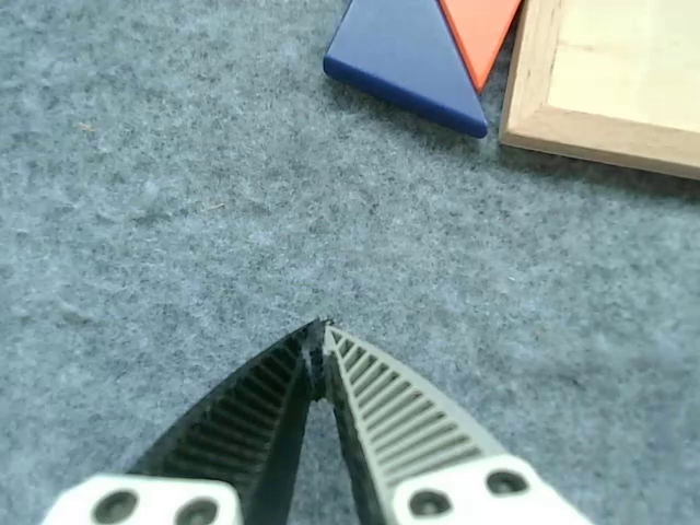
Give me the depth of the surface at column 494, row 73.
13.7 centimeters
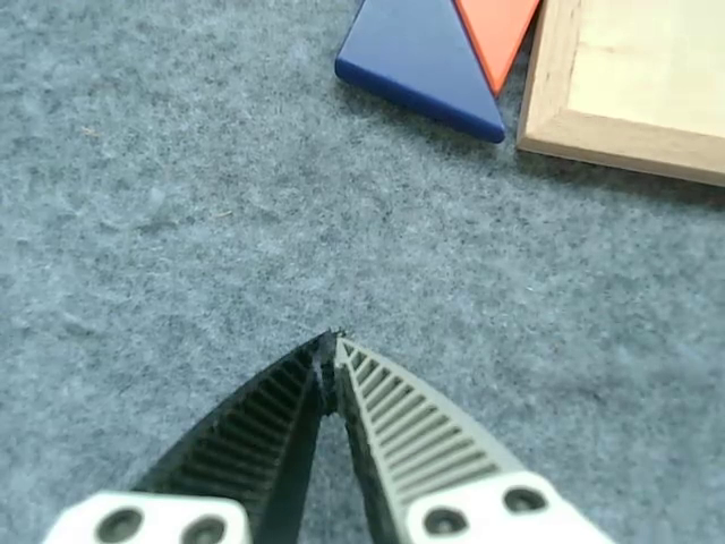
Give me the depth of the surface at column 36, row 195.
13.6 centimeters
